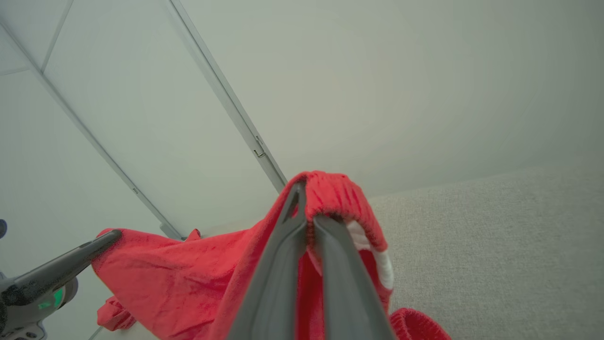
<question>Which of the two, pixel x=164, y=228 or pixel x=113, y=131, is further from the camera?</question>
<answer>That would be pixel x=164, y=228.</answer>
<question>Let me know the depth of pixel x=418, y=265.</question>
<answer>0.271 meters from the camera.</answer>
<question>Find the distance between pixel x=345, y=79 and pixel x=242, y=72.</question>
<answer>They're about 0.307 meters apart.</answer>
<question>Estimate depth: pixel x=345, y=79.</question>
<answer>Roughly 0.581 meters from the viewpoint.</answer>
<question>how much farther is pixel x=82, y=230 compared to pixel x=242, y=72</question>
<answer>Close to 0.441 meters.</answer>
<question>From the camera's point of view, is pixel x=330, y=229 more than 0.2 meters away?</question>
<answer>no</answer>
